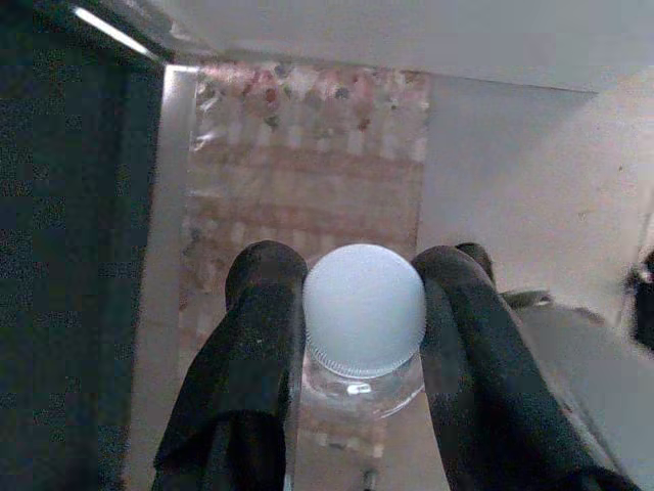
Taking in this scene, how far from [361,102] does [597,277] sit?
0.444m

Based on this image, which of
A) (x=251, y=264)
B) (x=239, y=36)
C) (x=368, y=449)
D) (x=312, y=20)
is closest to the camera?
(x=251, y=264)

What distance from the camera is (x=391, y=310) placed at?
0.285 feet

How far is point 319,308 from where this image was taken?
8.7cm

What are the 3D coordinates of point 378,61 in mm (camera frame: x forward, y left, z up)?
(614, -70, 267)

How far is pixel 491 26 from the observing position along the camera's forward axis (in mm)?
449

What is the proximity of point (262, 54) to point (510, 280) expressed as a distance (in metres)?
0.524

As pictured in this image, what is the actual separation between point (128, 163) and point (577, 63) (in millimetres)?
672

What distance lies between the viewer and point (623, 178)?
23.57 inches

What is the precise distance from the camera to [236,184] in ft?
2.289

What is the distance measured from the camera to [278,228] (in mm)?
695

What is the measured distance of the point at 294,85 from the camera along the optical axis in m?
0.660

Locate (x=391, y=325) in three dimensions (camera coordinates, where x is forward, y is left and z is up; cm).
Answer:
(8.6, -1.3, -1.7)

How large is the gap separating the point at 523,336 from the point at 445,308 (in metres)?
0.016

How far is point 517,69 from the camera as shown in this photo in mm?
549

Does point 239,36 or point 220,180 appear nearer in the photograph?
point 239,36

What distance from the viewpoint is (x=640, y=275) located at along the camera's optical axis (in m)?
0.609

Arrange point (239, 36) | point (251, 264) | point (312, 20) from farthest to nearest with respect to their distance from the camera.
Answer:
point (239, 36), point (312, 20), point (251, 264)

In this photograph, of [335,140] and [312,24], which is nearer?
[312,24]

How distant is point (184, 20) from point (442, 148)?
0.407 m

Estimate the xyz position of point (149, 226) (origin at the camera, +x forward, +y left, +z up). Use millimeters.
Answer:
(732, 319, 29)

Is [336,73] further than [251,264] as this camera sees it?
Yes

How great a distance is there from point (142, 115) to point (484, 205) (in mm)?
568
